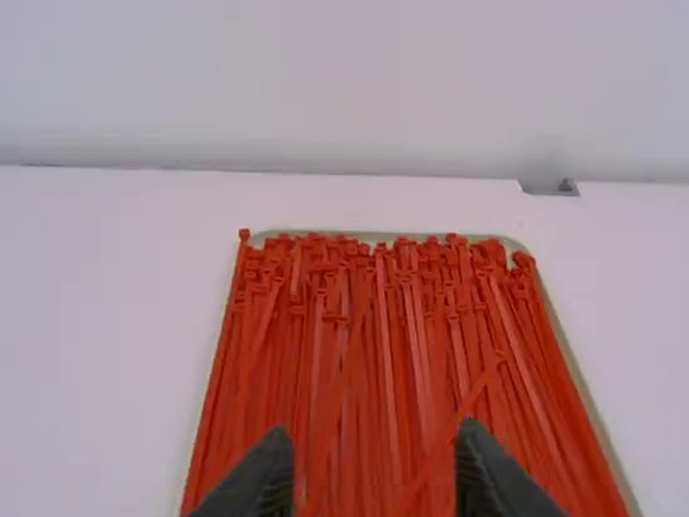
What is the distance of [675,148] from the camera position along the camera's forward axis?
0.562 m

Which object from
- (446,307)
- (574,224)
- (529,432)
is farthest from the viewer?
(574,224)

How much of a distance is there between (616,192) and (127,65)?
21.34 inches

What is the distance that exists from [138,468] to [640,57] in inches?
22.85

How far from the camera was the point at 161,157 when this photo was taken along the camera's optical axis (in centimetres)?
56.5

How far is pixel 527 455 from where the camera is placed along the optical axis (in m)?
0.297

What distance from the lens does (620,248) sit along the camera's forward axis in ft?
1.546

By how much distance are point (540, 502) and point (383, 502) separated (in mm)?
242

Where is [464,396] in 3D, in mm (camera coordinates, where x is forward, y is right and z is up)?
(329, 82, -94)

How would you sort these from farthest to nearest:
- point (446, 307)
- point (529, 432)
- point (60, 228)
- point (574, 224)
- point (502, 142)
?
1. point (502, 142)
2. point (574, 224)
3. point (60, 228)
4. point (446, 307)
5. point (529, 432)

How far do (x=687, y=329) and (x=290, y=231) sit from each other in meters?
0.352

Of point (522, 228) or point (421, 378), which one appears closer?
point (421, 378)

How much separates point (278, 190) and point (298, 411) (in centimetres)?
27.1

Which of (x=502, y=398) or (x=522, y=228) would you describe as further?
(x=522, y=228)

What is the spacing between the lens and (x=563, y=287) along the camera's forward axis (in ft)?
1.400

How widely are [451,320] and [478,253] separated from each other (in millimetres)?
96

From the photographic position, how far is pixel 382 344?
0.357 m

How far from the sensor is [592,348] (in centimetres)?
37.5

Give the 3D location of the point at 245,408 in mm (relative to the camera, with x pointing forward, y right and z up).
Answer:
(317, -63, -96)

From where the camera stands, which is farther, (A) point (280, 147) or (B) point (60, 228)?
(A) point (280, 147)

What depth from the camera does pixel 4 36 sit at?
48.2 centimetres

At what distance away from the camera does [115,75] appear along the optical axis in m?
0.507

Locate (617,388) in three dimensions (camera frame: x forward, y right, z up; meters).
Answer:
(0.347, 0.200, -0.096)
